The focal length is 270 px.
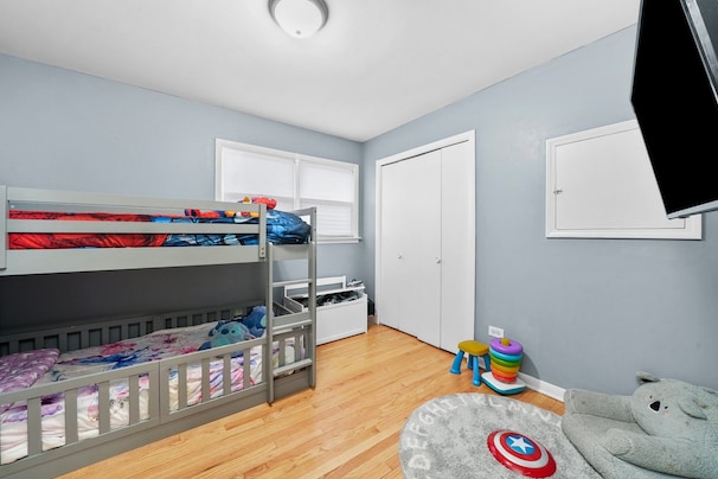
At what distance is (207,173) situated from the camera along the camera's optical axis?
8.30 feet

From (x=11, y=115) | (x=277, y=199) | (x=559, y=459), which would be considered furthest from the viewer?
(x=277, y=199)

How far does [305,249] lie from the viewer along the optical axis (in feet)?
6.64

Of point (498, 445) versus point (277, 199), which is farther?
point (277, 199)

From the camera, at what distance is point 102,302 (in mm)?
2098

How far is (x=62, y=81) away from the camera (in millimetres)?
1940

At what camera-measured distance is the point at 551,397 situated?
1.99m

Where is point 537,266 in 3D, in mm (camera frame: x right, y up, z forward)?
(1340, -199, 2087)

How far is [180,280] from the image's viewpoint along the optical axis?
238 cm

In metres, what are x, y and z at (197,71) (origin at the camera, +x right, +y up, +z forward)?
(-1.25, 1.29, 2.02)

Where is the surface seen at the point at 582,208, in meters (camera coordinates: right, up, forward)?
(1.50, 0.21, 1.86)

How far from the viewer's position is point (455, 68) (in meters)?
2.04

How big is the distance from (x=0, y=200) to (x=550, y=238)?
3.08m

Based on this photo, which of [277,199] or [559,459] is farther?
[277,199]

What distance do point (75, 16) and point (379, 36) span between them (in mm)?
1771

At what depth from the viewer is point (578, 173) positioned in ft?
6.13

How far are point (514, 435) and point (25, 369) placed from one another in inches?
115

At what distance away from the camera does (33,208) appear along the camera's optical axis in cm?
195

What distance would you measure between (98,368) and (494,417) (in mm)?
2560

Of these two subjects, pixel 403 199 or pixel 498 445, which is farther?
pixel 403 199

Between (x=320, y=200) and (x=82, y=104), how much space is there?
2193mm

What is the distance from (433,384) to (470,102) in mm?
2414

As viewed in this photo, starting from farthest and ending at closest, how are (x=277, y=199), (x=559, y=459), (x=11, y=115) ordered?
1. (x=277, y=199)
2. (x=11, y=115)
3. (x=559, y=459)
